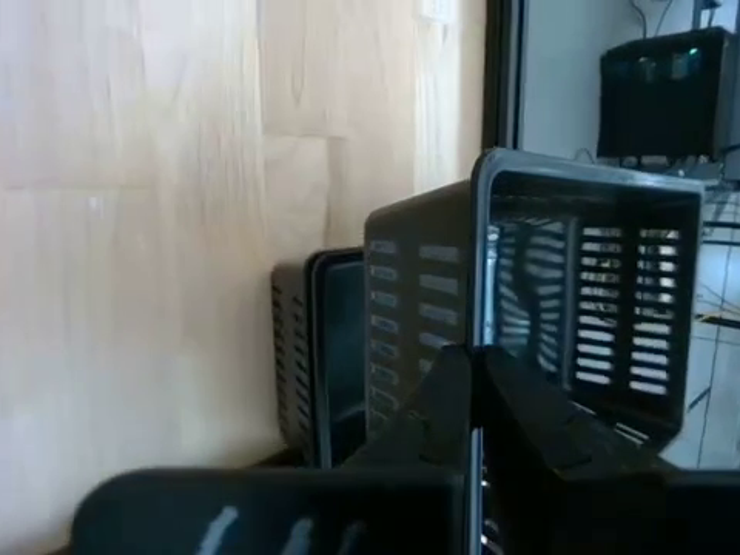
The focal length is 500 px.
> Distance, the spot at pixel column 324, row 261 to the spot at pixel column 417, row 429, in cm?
about 12.2 cm
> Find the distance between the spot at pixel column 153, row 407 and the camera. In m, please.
about 0.211 m
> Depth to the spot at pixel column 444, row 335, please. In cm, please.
about 11.7 cm
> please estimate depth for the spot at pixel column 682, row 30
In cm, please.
about 219.1 cm
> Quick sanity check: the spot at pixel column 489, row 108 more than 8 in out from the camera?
yes
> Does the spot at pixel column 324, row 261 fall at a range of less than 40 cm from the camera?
yes
